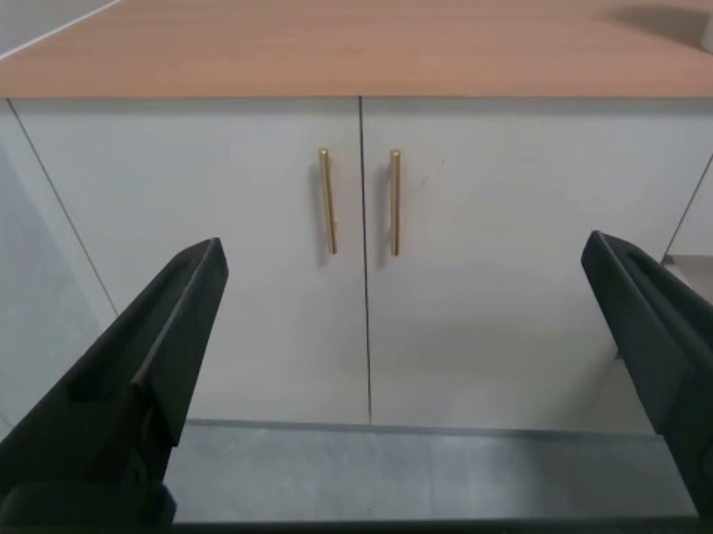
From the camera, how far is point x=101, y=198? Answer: 63 centimeters
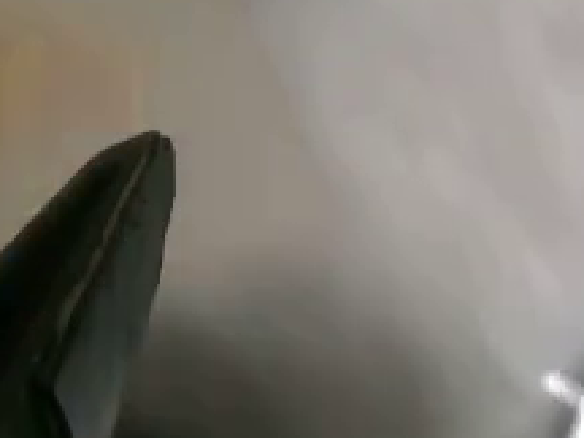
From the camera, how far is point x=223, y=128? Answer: 77 centimeters
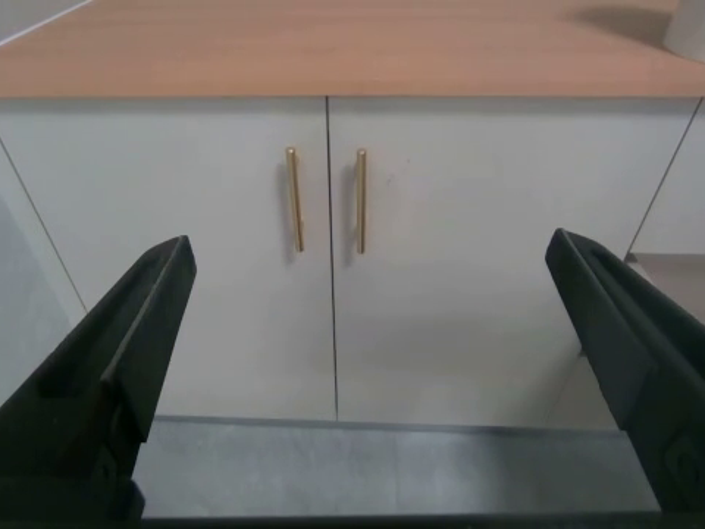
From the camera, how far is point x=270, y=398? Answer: 89 centimeters
